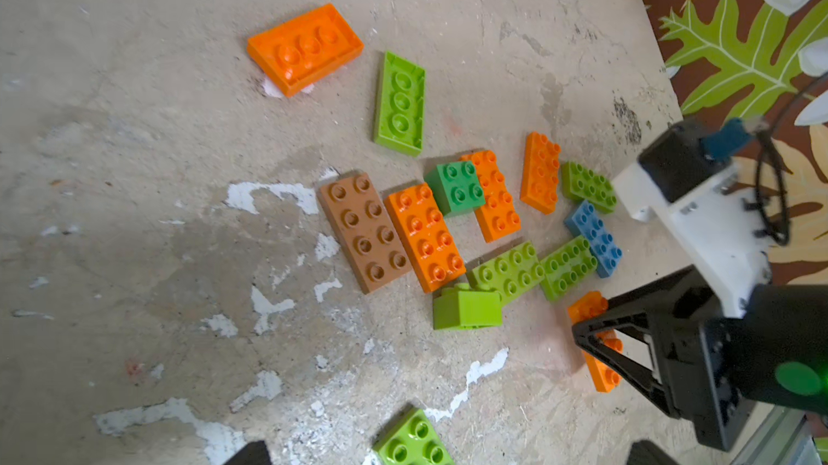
1. Drawing a vertical divider line midway between the blue brick at pixel (595, 239) and the long orange brick at pixel (427, 236), which side of it is the blue brick at pixel (595, 239) on, left or right?
right
2. To slide the flat lime brick at pixel (568, 268) away from the centre of the photo, which side of it should you push on, right or left?
left
3. If a scanner read this picture from top to bottom, which of the upturned lime brick at pixel (400, 102) or the brown brick at pixel (368, 231) would get scanned first?
the upturned lime brick
4. Going to the blue brick at pixel (595, 239) and then back again, does the gripper move leftward first, in the camera's view?
no
5. Seen from the camera, which direction should I sweep my arm to get from the flat lime brick at pixel (568, 268) over to the upturned orange brick at pixel (304, 46): left or right?
left
